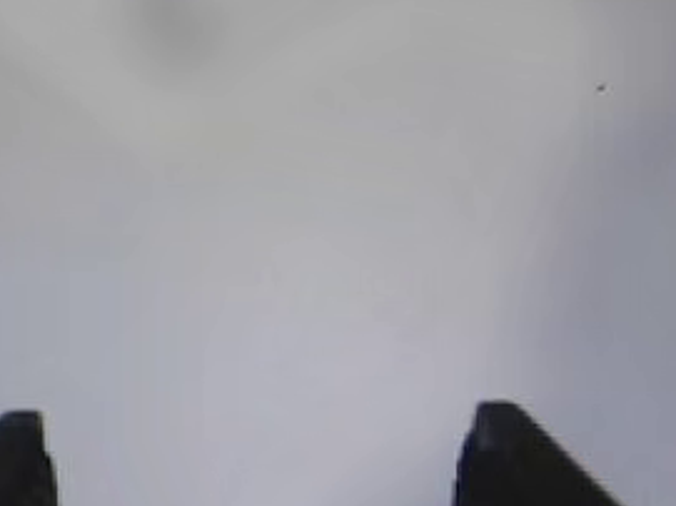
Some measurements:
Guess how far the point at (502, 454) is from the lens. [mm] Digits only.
106
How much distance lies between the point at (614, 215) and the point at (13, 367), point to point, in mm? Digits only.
143
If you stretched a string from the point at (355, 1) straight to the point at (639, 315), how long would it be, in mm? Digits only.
93
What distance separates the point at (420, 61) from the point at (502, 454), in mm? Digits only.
168
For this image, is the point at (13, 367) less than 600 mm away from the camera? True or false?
true
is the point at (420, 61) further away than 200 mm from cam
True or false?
true
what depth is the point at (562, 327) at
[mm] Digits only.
276
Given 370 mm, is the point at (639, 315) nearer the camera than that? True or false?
true
